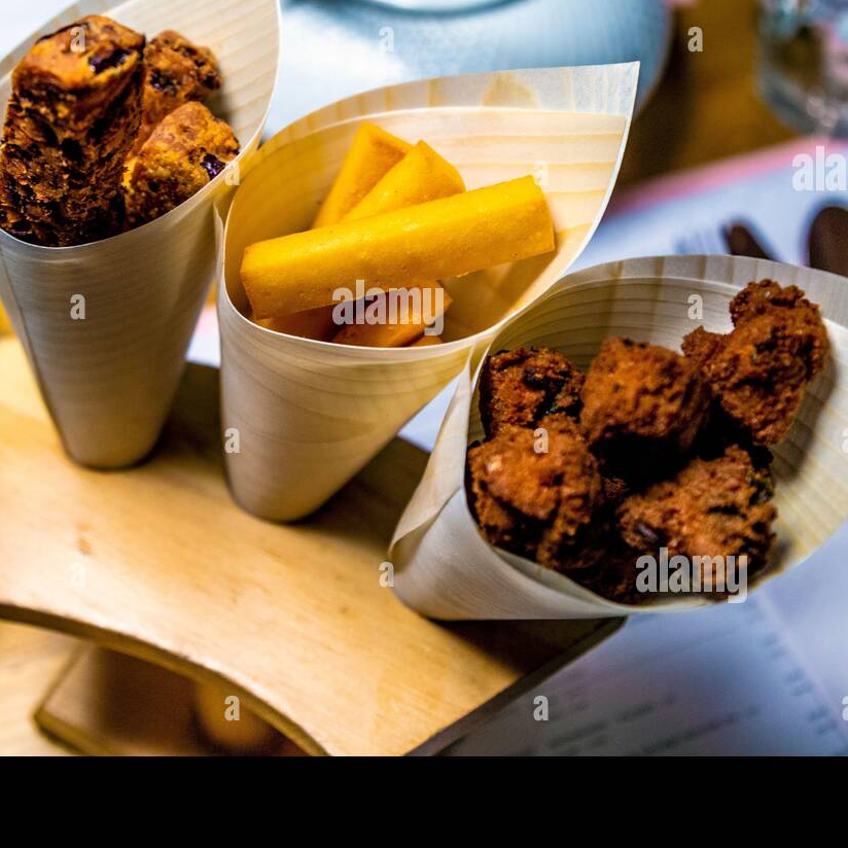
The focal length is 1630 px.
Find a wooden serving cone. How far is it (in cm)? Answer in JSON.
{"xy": [383, 389], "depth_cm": 42.6}
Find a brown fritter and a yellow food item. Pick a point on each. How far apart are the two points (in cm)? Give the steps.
Brown fritter: at (71, 134), depth ≈ 39.5 cm
Yellow food item: at (397, 247), depth ≈ 41.7 cm
Difference in the image plane ≈ 8.3 cm
Depth difference = 41.7 - 39.5 = 2.2 cm
Total distance = √(difference in the image plane² + depth difference²) = √(8.3² + 2.2²) = 8.6 cm
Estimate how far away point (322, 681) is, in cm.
47.5
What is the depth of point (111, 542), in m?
0.499
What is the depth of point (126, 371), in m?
0.469
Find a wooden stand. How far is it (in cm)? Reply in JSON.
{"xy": [239, 580], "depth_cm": 49.4}
